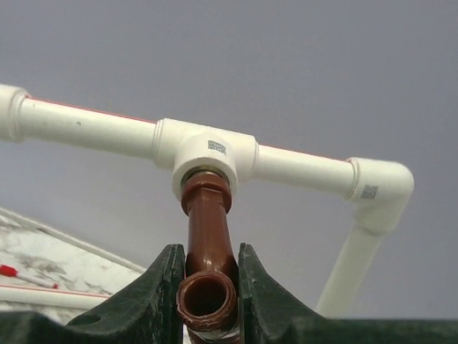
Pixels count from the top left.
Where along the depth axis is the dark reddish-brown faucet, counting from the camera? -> about 4.7 in
